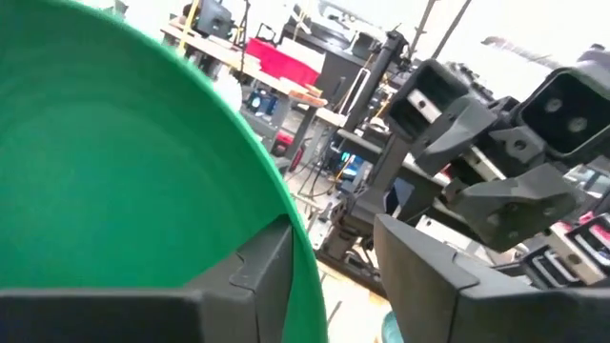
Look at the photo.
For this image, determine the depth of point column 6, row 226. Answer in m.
About 0.136 meters
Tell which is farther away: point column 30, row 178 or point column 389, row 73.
Point column 389, row 73
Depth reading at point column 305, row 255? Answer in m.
About 0.099 meters
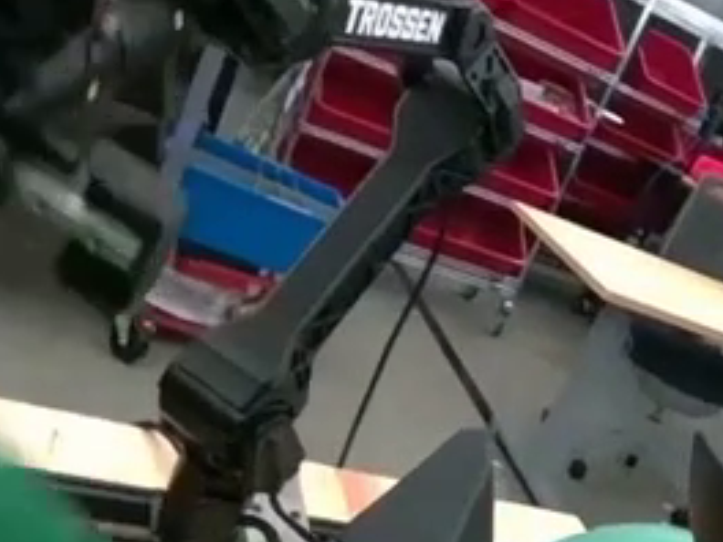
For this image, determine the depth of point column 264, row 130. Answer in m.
About 3.338 meters
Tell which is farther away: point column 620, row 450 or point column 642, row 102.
Point column 642, row 102
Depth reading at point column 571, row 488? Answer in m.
About 2.742 meters
